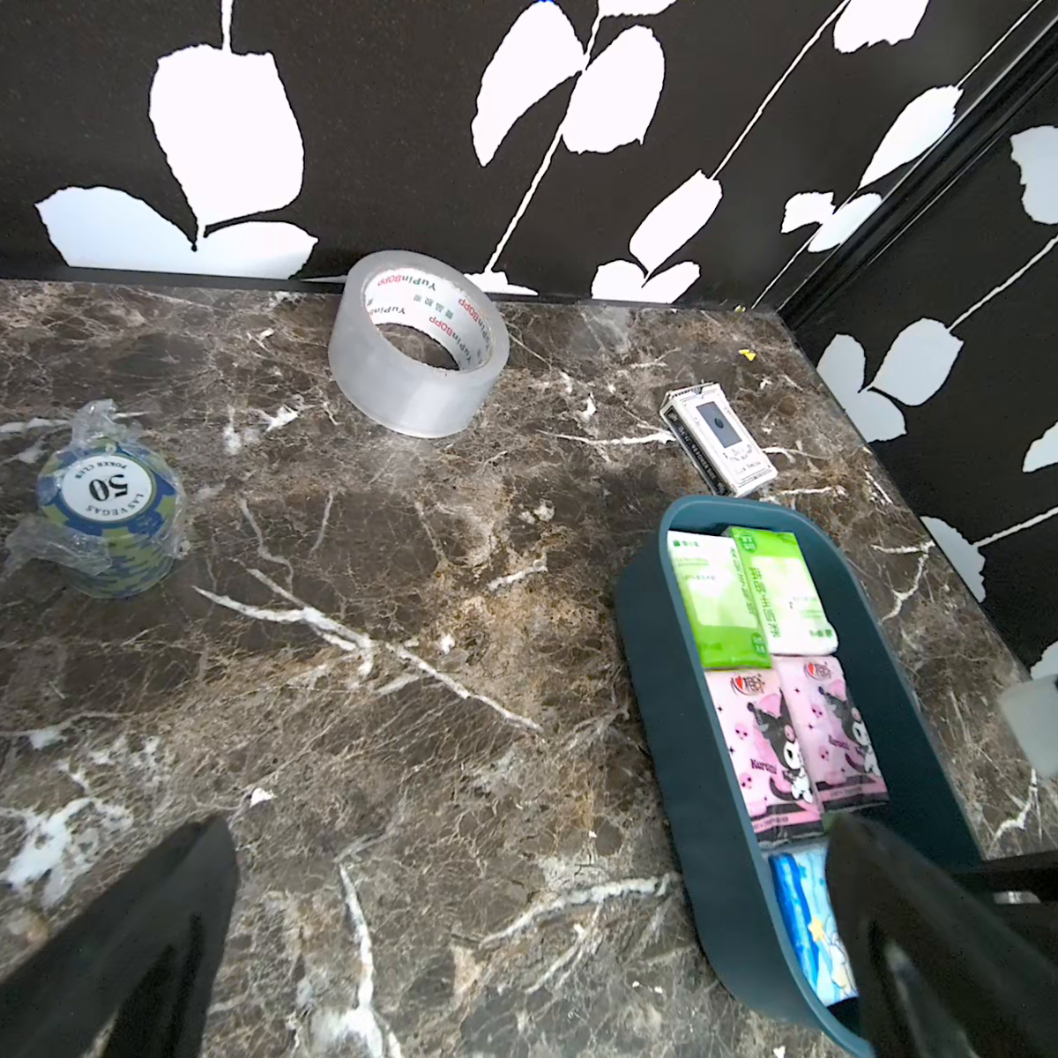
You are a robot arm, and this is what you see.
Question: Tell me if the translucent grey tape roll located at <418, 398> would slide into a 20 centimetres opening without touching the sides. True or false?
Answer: true

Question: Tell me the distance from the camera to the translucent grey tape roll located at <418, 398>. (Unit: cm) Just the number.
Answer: 33.1

